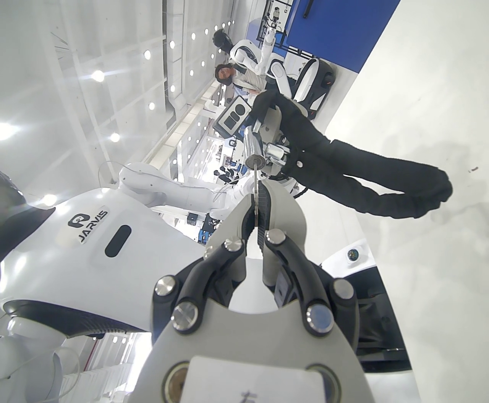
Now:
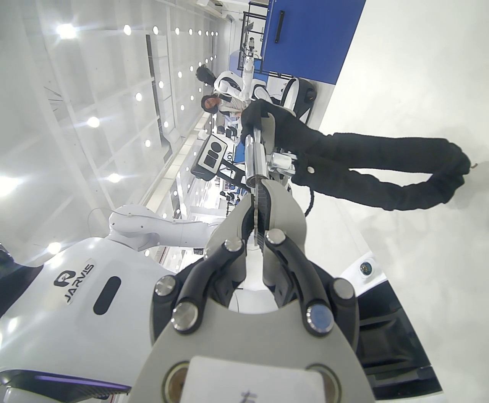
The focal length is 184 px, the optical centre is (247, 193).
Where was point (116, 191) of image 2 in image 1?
[115, 151]
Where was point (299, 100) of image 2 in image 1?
[315, 83]
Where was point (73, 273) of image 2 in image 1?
[87, 216]
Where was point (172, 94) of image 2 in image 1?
[183, 56]
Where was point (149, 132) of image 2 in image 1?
[155, 94]
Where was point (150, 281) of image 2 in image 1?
[157, 235]
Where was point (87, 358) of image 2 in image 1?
[95, 294]
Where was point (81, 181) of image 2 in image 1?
[80, 137]
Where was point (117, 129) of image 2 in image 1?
[121, 87]
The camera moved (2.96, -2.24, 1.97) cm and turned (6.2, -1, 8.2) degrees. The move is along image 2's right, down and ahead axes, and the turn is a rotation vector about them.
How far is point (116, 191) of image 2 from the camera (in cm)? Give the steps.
In image 1: (115, 151)
Lens distortion: too large to triangulate
Estimated depth ≈ 395.1 cm
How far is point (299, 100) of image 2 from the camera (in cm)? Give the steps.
In image 1: (315, 83)
Lens distortion: small
With the camera's turn undone = (315, 83) rotated by (-6.2, 1, -8.2) degrees = (300, 100)
Disparity in x = 300 - 299 = 1 px, too small to triangulate
Estimated depth ≈ 202.8 cm
